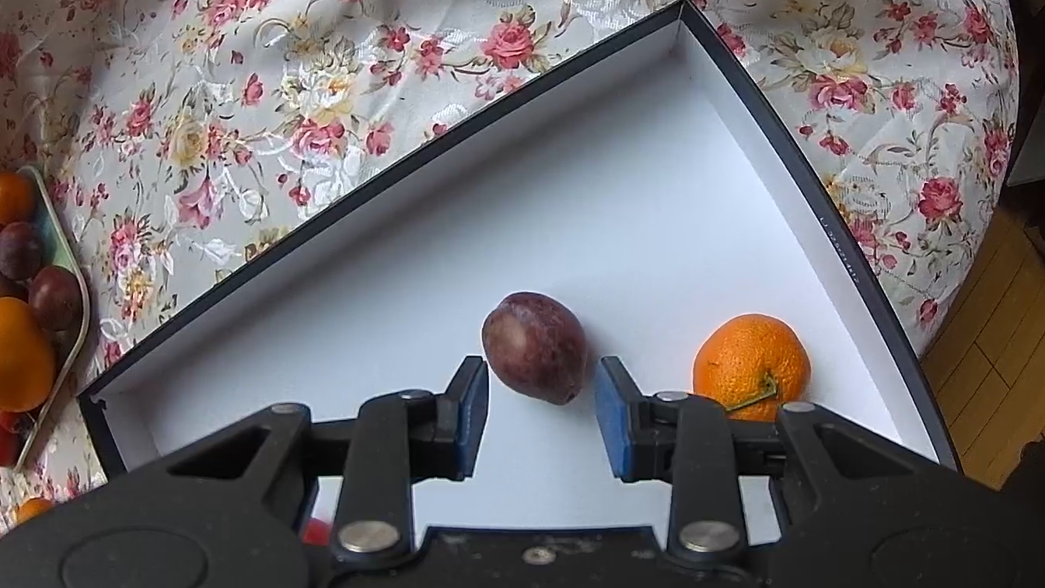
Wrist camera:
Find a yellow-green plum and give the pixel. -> No yellow-green plum in view.
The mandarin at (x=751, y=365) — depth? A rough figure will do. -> 18 cm.
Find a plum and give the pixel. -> (x=536, y=358)
